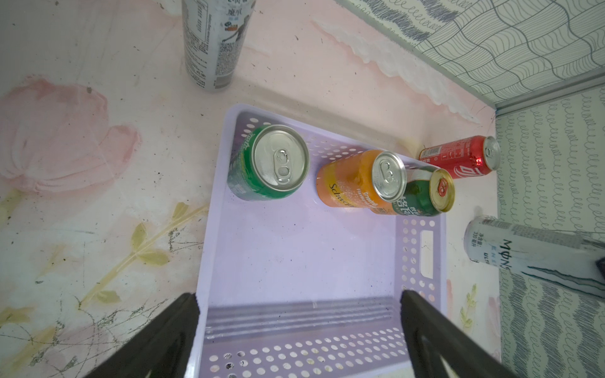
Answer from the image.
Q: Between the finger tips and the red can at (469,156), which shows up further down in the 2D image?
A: The finger tips.
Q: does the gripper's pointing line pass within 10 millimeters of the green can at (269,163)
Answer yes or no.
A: No.
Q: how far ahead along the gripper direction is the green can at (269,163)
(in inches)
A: 4.2 inches.
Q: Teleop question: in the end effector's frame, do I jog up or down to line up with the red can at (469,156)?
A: Down.
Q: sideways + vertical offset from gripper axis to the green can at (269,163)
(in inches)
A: Left: 1.0 inches, up: 0.8 inches.
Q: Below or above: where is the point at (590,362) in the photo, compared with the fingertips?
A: Below.
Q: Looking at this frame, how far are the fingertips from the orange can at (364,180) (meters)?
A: 0.165 meters.
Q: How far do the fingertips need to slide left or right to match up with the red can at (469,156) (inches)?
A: Right: 11.2 inches.
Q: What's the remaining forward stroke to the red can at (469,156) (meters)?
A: 0.271 meters.
